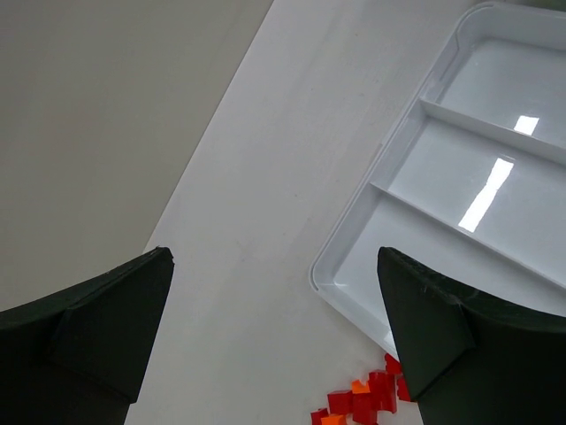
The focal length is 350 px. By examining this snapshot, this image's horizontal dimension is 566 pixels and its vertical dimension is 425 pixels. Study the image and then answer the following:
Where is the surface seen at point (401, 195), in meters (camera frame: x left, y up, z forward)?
(-0.106, 0.020, 0.314)

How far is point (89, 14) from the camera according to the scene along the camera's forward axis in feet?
1.111

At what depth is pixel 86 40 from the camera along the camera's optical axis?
1.137 ft

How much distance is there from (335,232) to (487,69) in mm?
190

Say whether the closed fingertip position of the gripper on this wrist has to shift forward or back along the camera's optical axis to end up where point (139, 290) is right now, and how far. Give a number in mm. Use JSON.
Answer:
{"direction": "back", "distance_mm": 29}

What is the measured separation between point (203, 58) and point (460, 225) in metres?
0.364

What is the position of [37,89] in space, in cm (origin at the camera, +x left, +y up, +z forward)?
(24.5, 12.6, 33.8)

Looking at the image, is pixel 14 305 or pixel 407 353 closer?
pixel 407 353

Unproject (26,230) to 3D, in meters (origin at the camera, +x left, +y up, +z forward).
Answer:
(0.297, -0.015, 0.392)

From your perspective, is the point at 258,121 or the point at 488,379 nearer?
the point at 488,379

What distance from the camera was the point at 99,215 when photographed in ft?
1.465

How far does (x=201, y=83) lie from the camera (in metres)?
0.457

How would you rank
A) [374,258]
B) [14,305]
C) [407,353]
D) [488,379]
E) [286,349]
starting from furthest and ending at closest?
1. [14,305]
2. [286,349]
3. [374,258]
4. [407,353]
5. [488,379]

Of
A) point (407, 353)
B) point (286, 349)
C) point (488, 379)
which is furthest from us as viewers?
point (286, 349)

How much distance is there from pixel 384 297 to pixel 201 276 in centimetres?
34.0

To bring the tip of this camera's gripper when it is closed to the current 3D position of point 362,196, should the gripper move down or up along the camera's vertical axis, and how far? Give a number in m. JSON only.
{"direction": "up", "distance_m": 0.035}

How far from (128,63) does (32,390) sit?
15.61 inches

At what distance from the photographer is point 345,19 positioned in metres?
0.399

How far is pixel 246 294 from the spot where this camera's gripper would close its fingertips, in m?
0.262

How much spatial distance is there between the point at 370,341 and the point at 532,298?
0.130m

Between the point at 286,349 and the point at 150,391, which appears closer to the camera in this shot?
the point at 286,349

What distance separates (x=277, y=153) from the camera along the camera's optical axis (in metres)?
0.416

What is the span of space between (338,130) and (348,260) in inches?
5.58

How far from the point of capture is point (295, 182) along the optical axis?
1.286ft

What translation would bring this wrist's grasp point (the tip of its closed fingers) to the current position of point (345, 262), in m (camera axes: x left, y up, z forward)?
(-0.063, -0.027, 0.184)

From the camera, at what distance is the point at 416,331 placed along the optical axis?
0.106 metres

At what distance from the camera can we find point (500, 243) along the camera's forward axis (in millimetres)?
264
